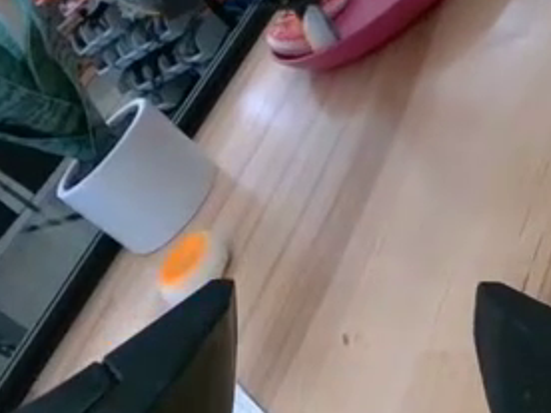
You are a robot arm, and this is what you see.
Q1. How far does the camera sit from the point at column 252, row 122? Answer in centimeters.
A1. 50.8 cm or so.

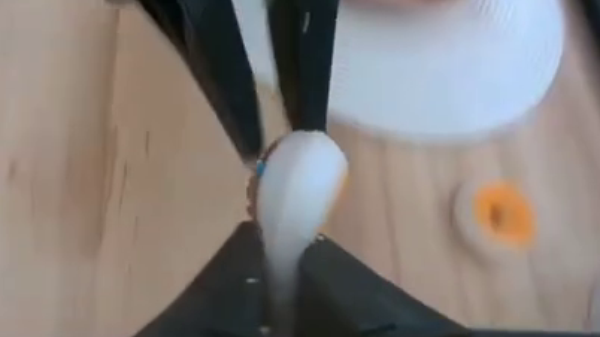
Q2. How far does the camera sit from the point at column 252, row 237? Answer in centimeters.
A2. 9.5 cm or so.

